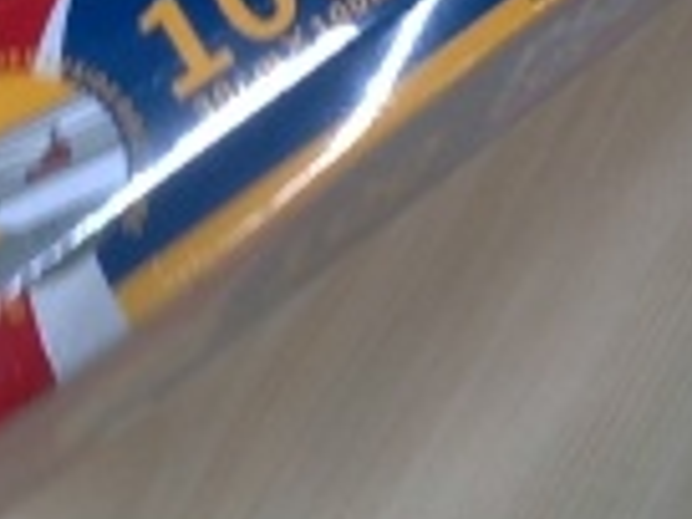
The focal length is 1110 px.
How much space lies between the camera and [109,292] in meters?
0.144

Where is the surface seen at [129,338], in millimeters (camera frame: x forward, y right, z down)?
(150, -30, 11)

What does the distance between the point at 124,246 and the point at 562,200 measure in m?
0.148

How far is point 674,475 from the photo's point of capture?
9.75 inches

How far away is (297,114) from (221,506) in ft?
0.358

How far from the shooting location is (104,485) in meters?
0.230

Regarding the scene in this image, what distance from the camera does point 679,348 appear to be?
0.849ft

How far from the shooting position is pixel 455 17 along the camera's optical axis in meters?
0.159

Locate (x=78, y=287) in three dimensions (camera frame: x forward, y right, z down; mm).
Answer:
(143, -35, 4)

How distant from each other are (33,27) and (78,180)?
0.024 m

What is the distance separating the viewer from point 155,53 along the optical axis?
0.150 metres

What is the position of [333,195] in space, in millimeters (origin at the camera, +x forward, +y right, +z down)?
(162, -2, -10)

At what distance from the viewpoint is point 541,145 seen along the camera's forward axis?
27.3 cm

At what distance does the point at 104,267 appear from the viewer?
0.144 meters

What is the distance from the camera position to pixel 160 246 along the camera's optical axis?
0.146m
